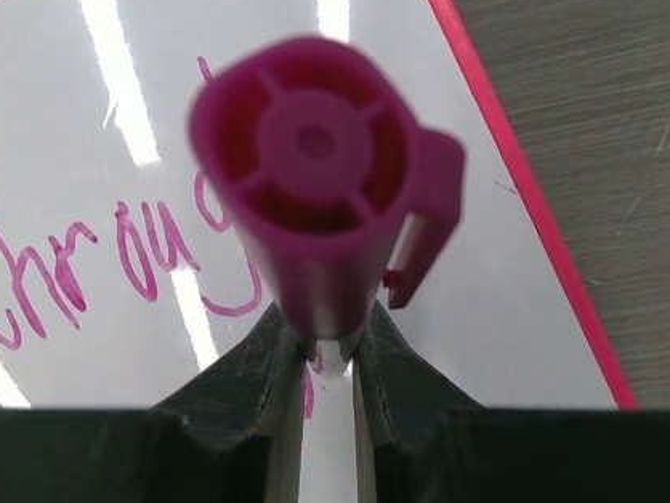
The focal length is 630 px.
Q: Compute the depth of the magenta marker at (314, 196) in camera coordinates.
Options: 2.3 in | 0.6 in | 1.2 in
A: 2.3 in
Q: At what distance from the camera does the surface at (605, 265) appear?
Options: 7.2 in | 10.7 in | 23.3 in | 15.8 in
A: 10.7 in
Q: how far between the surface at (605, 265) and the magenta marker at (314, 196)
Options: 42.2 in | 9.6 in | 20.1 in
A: 9.6 in
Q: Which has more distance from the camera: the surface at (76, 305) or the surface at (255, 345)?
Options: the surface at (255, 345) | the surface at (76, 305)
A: the surface at (76, 305)
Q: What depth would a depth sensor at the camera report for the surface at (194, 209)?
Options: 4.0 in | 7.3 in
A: 7.3 in
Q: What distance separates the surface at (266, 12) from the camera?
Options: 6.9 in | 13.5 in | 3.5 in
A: 6.9 in
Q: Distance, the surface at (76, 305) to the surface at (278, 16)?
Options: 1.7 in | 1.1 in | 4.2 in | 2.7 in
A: 4.2 in
